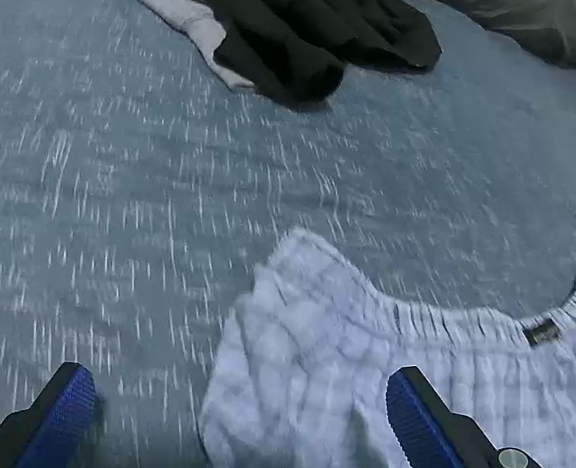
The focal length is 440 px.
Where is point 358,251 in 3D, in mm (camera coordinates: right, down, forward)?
(37, 9, 224)

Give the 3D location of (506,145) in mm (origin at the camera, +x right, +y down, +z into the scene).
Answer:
(232, -93, 413)

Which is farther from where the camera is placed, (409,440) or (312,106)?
(312,106)

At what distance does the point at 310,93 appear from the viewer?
287 millimetres

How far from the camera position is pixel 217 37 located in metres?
0.293

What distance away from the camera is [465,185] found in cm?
31.8

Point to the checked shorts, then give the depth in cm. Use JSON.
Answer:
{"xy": [485, 372], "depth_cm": 18.4}

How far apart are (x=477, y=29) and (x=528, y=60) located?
0.130 m

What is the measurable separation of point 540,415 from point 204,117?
0.249 metres

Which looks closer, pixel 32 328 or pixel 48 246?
pixel 32 328

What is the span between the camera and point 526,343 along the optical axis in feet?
0.674

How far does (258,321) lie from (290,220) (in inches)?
2.99

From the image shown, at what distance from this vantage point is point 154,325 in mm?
155

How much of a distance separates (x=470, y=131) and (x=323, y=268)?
298mm

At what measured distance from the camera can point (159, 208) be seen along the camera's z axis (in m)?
0.191

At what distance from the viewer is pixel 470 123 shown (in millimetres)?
408

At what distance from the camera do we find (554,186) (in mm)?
404

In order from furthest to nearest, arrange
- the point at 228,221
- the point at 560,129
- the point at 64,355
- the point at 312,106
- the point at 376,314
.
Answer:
the point at 560,129 → the point at 312,106 → the point at 228,221 → the point at 376,314 → the point at 64,355
